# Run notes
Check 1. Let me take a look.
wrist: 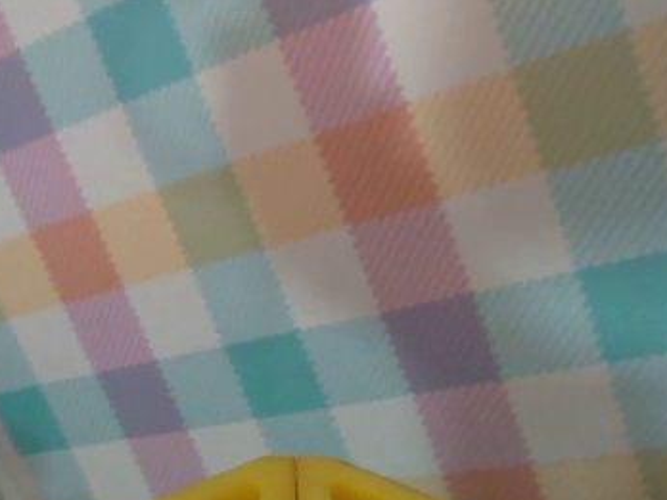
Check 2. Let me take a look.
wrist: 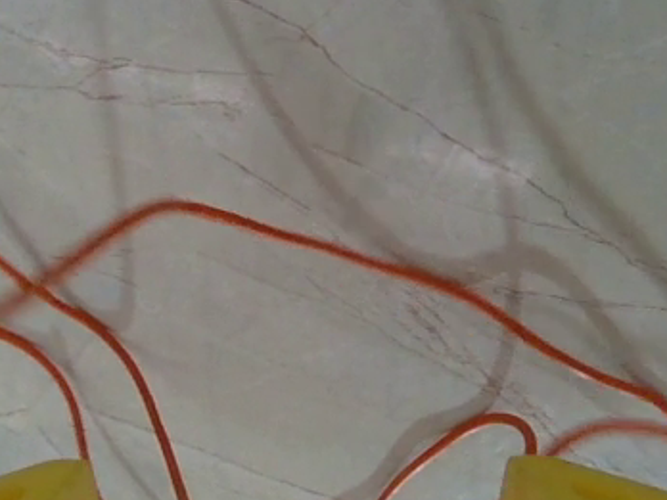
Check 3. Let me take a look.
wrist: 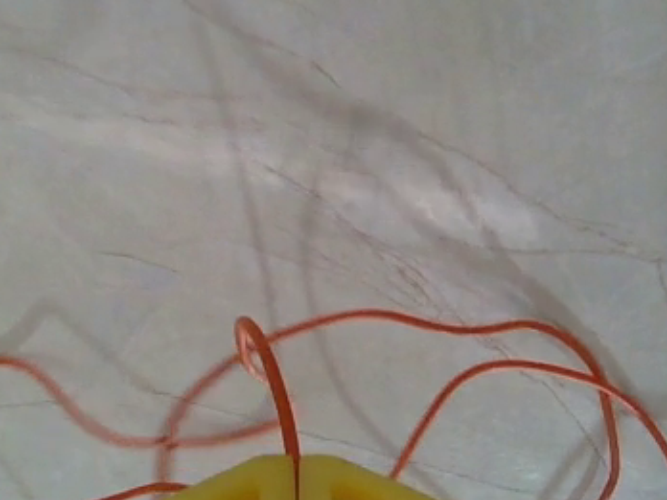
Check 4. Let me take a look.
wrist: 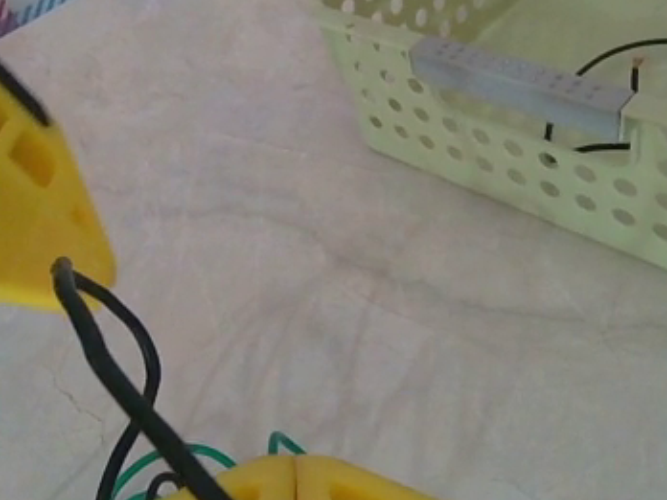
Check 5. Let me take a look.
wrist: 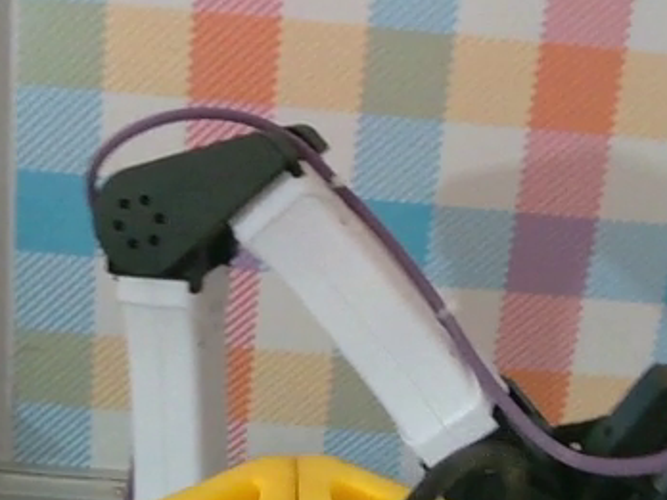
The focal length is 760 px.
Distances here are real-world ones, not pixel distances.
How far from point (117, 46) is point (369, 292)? 46.0 centimeters
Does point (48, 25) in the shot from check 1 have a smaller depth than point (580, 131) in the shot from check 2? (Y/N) N
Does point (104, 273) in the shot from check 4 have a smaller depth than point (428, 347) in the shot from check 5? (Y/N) Y
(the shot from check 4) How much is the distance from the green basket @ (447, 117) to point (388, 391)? 11.1 centimeters
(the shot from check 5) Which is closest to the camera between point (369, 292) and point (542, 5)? point (369, 292)
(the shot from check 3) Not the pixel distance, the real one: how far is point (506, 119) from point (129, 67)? 7.4 centimeters
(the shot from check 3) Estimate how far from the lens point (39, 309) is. 17.8 centimeters
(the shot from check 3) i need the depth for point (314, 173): 15.2 centimeters
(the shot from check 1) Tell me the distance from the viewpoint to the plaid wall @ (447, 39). 59.7 centimeters
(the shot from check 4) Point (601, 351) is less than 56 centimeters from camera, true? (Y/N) Y
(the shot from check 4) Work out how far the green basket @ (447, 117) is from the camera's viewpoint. 30.3 centimeters
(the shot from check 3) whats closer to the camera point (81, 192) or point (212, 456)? point (81, 192)
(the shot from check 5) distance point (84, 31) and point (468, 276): 46.9 centimeters
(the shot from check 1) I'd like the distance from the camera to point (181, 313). 77.1 centimeters
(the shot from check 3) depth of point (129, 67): 14.5 centimeters
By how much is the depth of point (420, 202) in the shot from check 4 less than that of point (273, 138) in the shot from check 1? 33.6 centimeters
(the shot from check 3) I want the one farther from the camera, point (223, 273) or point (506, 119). point (223, 273)
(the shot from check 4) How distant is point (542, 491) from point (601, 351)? 5.6 centimeters
